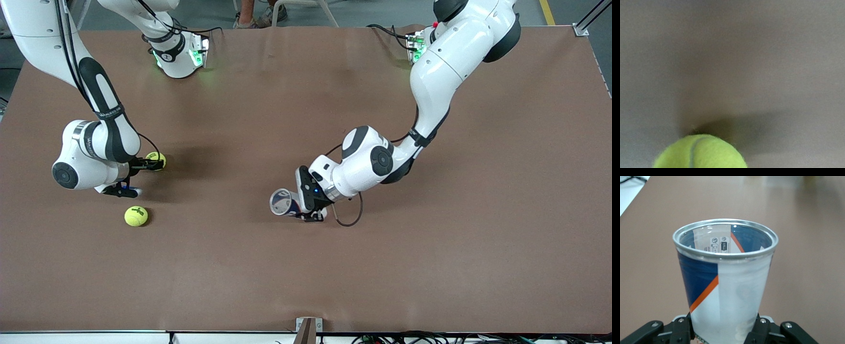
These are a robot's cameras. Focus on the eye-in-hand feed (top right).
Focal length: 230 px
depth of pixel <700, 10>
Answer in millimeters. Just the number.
125
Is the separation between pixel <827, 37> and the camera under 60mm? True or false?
false
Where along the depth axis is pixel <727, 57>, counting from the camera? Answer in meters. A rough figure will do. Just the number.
0.14
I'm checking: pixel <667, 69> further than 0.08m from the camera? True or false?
true
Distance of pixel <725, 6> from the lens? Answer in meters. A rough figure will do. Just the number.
0.12
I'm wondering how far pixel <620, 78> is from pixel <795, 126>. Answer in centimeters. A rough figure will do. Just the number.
12
